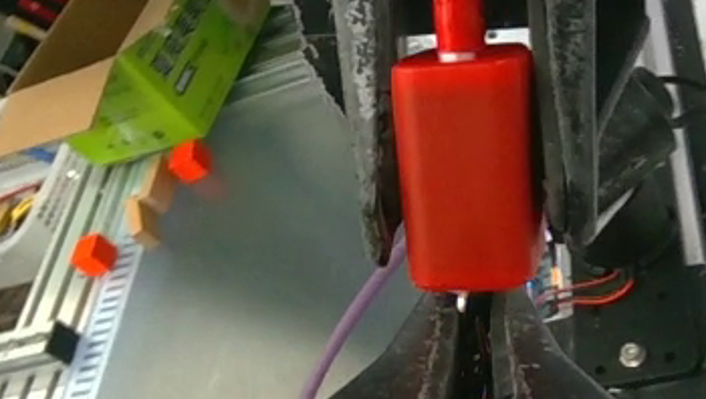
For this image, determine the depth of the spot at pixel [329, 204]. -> approximately 0.69 m
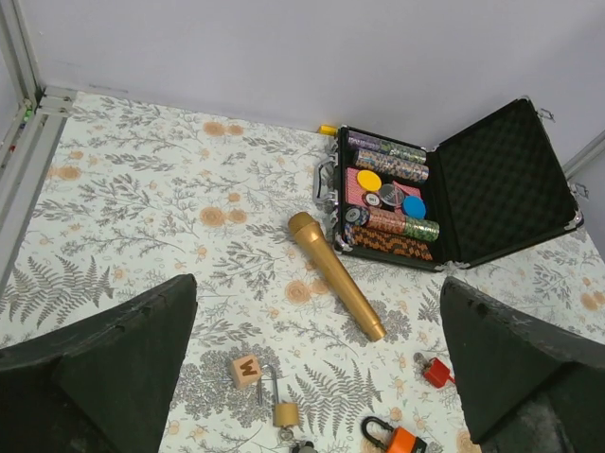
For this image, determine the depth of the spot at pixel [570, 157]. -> approximately 0.99 m
